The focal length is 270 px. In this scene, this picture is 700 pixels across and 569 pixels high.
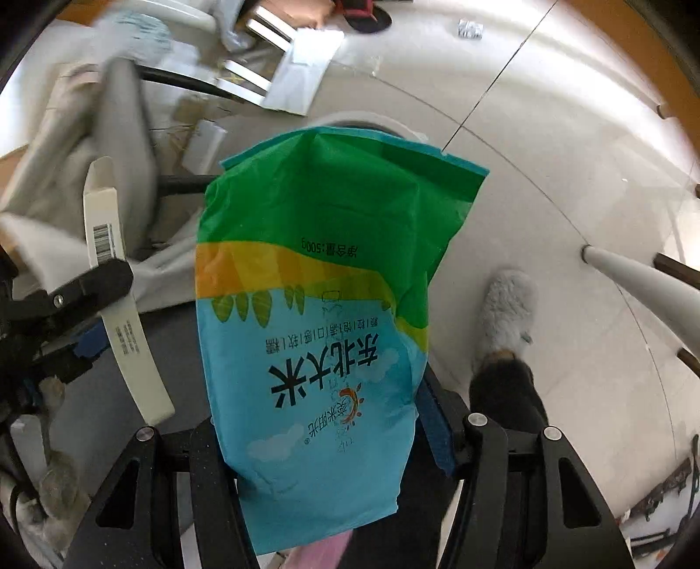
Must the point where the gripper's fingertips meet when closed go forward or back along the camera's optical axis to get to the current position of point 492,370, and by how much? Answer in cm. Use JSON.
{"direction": "forward", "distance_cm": 27.7}

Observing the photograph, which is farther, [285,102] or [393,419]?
[285,102]

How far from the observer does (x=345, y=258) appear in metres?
0.086

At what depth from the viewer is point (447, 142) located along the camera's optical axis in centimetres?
45.0

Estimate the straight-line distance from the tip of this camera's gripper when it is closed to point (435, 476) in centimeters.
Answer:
35.6

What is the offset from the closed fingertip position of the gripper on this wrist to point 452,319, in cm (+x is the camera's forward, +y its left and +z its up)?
(42.3, -23.0, -1.9)

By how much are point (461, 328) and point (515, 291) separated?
0.505 feet

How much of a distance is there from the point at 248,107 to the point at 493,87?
0.612 metres

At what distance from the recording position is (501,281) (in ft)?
1.516

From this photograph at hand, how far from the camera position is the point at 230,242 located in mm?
64

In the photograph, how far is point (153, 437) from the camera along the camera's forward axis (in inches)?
2.42

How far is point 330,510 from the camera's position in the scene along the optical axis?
8.5 centimetres

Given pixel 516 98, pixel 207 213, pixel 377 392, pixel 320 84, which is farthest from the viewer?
pixel 320 84

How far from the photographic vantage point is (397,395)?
102mm

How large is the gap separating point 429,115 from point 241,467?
59.9 cm

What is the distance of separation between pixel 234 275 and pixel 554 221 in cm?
58.8

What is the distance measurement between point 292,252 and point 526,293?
0.501m

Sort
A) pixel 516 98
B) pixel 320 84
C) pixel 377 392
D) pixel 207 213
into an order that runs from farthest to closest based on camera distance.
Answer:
pixel 320 84 > pixel 516 98 > pixel 377 392 > pixel 207 213

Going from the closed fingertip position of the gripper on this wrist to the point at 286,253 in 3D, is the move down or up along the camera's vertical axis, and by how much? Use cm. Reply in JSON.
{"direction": "up", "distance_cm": 4.8}

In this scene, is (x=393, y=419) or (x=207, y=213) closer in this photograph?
(x=207, y=213)

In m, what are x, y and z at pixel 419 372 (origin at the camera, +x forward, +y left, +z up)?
(0.105, -0.030, -0.032)

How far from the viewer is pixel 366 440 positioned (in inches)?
3.69

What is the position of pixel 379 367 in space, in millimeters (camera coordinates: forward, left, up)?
(97, -12, -27)

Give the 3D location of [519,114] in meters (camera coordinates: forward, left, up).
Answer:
(0.369, -0.354, 0.368)

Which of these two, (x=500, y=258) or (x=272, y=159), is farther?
(x=500, y=258)

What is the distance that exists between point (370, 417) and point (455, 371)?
560 millimetres

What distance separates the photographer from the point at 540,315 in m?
0.471
